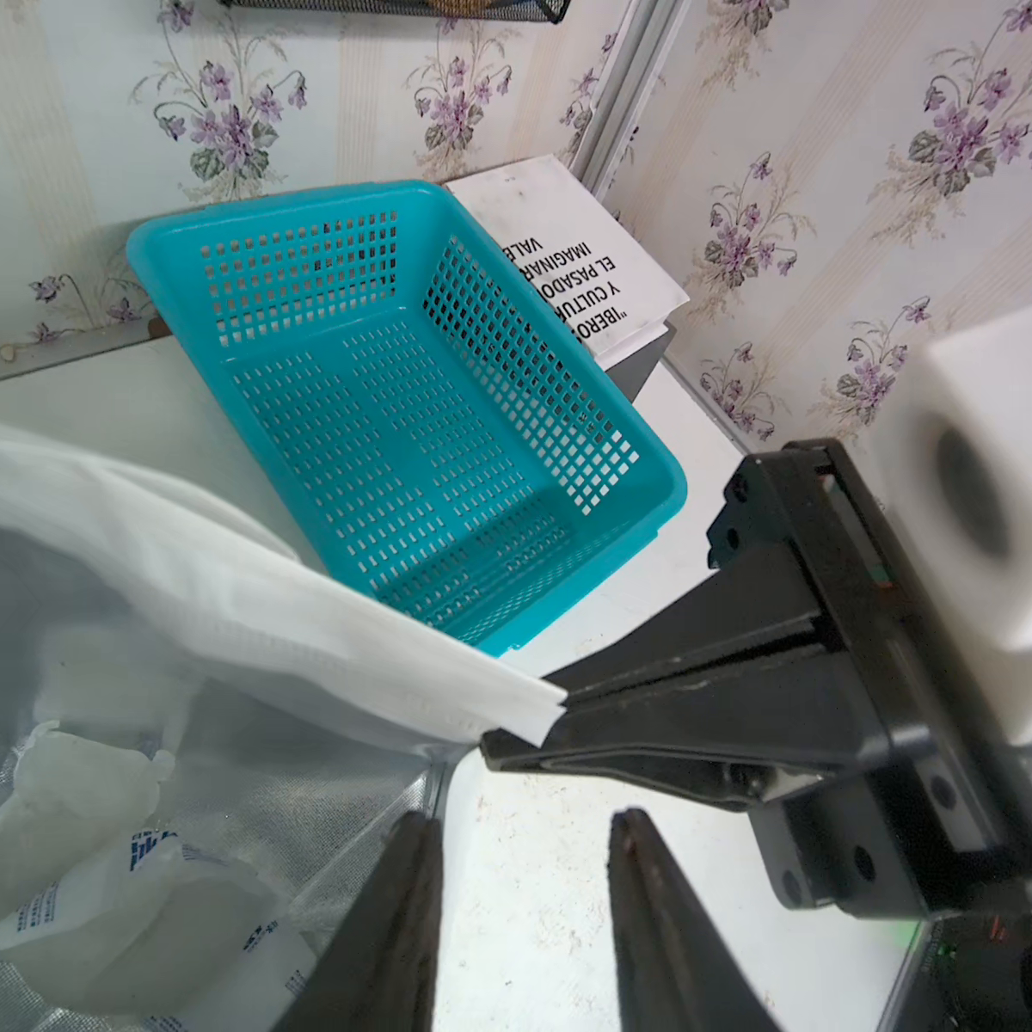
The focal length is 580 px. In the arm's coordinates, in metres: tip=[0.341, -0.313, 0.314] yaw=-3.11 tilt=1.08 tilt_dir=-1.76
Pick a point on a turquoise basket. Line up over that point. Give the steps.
Turquoise basket: pixel (469, 470)
Spot straight below the gripper: (337, 882)
Error right in the picture ≈ 0.062 m
Error up in the picture ≈ 0.285 m
Picture right, in the arm's axes = (cos(yaw), sin(yaw)) = (cos(-3.11), sin(-3.11)) = (-1.000, -0.032)
Picture up, in the arm's axes = (-sin(yaw), cos(yaw)) = (0.032, -1.000)
Move = error right × picture right + error up × picture up = 0.062 × (-1.000, -0.032) + 0.285 × (0.032, -1.000) = (-0.053, -0.287) m
Target = tip + move = (0.341, -0.313) + (-0.053, -0.287) = (0.288, -0.600) m
Distance to move = √((-0.053)² + (-0.287)²) = 0.292 m
Already lined up (within 0.02 m)? 0.292 ≥ 0.02, so no
